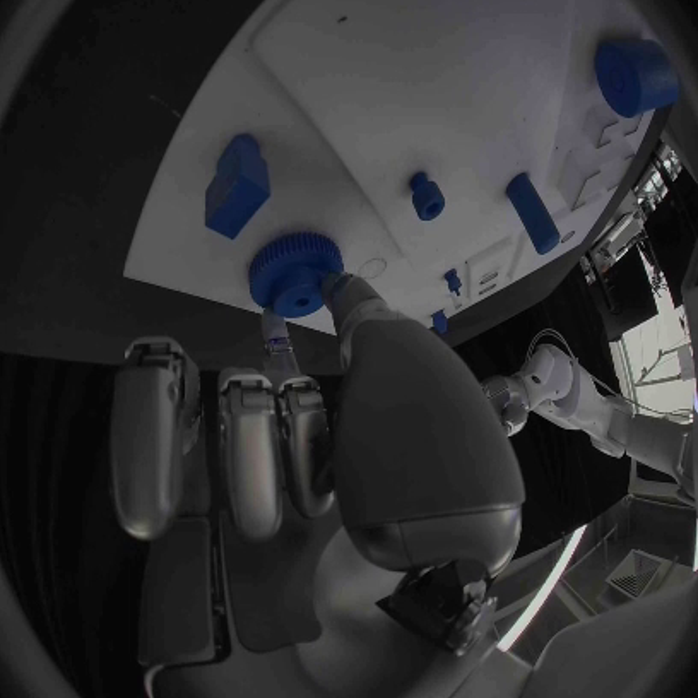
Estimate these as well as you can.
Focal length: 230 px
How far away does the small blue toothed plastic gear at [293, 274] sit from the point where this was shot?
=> Approximately 0.118 m.
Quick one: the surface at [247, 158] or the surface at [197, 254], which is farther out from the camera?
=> The surface at [197, 254].
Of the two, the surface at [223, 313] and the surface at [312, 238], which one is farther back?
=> The surface at [223, 313].
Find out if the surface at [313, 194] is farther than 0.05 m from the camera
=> Yep.
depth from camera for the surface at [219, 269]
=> Approximately 0.116 m.
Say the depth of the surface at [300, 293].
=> Approximately 0.123 m.
